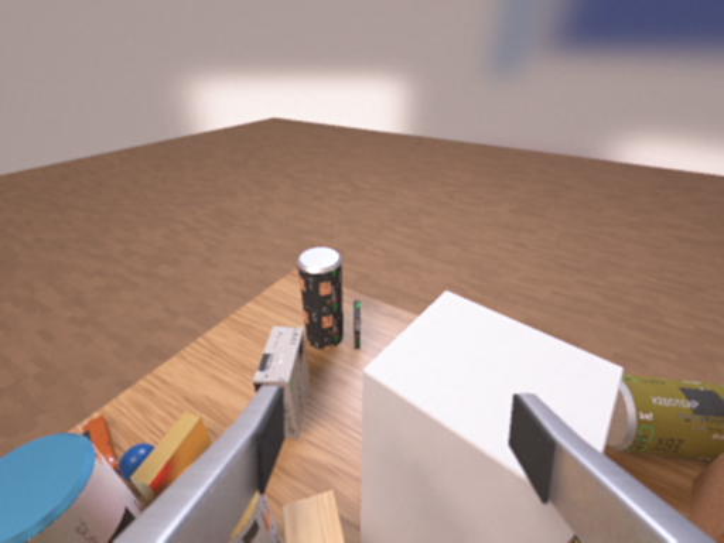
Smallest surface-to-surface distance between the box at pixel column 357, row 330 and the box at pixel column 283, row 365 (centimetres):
8
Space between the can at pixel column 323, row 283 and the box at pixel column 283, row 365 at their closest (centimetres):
5
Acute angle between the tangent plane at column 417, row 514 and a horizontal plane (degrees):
90
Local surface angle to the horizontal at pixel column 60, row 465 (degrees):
0
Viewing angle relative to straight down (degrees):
56
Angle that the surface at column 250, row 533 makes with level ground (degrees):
90
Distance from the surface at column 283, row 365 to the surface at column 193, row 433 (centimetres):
11
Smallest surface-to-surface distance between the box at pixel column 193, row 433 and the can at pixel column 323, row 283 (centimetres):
16
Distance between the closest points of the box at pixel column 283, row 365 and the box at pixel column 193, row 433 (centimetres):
6
